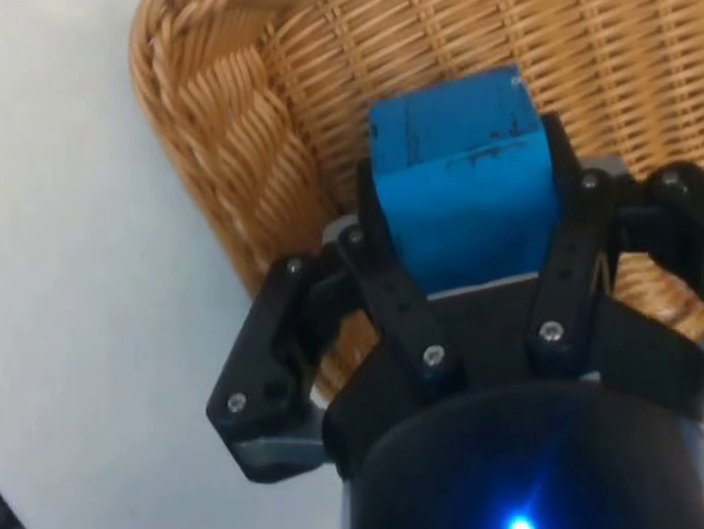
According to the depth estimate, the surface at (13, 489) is 42cm from the camera.
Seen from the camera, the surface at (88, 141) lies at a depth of 32cm.
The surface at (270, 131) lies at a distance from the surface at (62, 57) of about 9cm.
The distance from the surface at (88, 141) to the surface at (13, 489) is 21cm.
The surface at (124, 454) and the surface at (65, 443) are 3cm apart.
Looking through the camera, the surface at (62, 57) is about 30cm away.
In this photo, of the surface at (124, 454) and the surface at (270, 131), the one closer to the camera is the surface at (270, 131).
